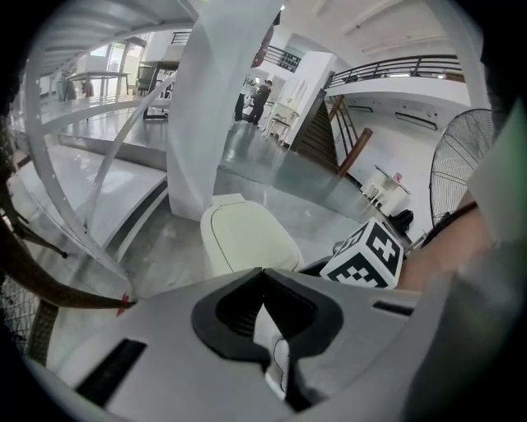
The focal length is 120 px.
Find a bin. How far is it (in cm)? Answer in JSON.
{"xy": [243, 240], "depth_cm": 29.1}
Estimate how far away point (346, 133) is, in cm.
281.1
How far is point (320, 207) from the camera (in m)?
0.92
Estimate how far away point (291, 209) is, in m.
0.91
